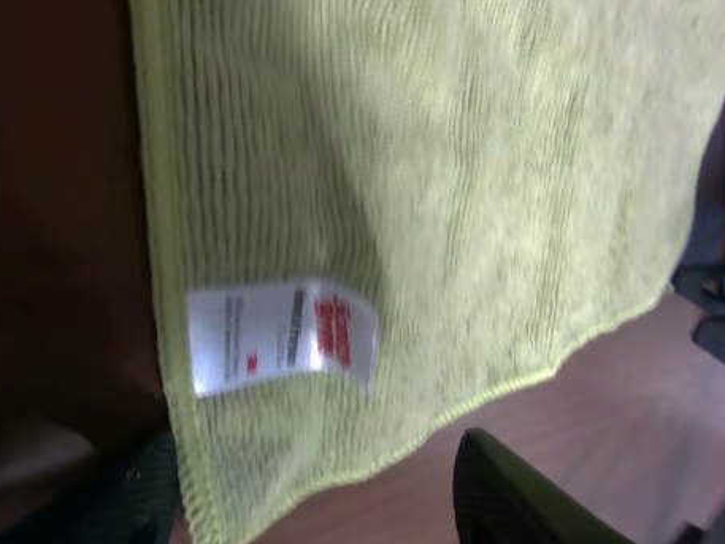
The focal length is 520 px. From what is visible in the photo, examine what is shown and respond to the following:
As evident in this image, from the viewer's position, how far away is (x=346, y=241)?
11.4cm

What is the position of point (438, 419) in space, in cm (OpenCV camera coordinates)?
(2.2, 4.4, 15.6)

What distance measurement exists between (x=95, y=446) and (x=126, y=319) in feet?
0.075

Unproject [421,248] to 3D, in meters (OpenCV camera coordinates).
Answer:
(0.014, -0.006, 0.132)

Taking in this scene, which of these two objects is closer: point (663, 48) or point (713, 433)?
point (663, 48)

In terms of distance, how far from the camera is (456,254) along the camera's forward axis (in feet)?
0.471

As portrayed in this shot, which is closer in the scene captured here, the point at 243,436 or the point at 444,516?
the point at 243,436

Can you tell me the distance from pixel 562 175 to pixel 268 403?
126 mm

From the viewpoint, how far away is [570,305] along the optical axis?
0.203m

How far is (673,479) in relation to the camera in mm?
471

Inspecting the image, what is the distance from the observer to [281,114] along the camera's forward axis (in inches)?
3.80

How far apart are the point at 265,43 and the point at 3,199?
0.051 meters

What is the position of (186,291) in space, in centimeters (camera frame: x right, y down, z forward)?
(-3.1, 0.3, 8.9)

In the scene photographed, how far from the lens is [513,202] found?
159 millimetres

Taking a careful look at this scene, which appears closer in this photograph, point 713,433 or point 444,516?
point 444,516

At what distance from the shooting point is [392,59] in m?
0.111

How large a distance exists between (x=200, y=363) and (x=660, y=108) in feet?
0.721

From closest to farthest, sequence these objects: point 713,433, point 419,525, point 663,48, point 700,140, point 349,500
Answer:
point 349,500
point 419,525
point 663,48
point 700,140
point 713,433

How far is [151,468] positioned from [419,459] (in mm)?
101

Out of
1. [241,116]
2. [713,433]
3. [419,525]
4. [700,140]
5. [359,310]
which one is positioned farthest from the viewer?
[713,433]

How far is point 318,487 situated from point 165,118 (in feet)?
0.305

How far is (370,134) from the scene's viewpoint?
0.113 m

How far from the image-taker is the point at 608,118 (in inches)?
7.54
